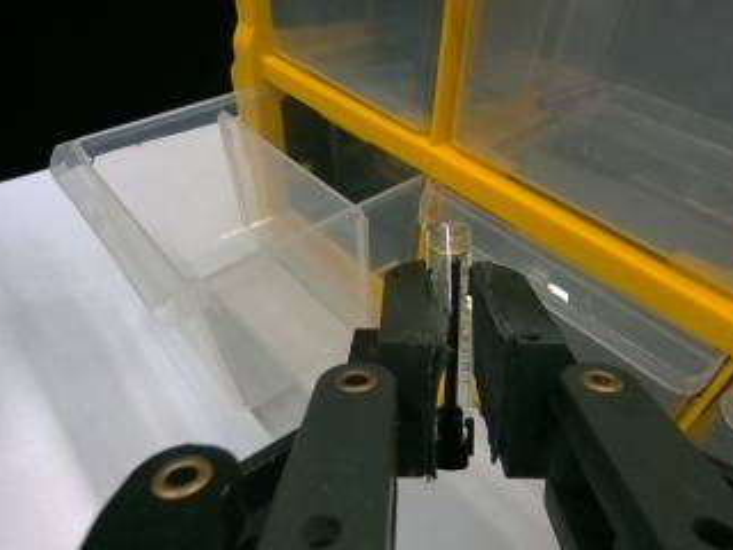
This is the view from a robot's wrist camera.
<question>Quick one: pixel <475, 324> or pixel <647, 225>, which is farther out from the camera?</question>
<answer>I'd go with pixel <647, 225>.</answer>
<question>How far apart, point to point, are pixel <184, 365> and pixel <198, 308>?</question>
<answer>My estimate is 114 mm.</answer>
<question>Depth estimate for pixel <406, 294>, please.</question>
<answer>The camera is 86 mm from pixel <406, 294>.</answer>
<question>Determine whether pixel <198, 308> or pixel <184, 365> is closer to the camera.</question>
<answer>The nearer one is pixel <198, 308>.</answer>
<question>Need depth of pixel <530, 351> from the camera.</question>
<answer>Estimated at 71 mm.</answer>
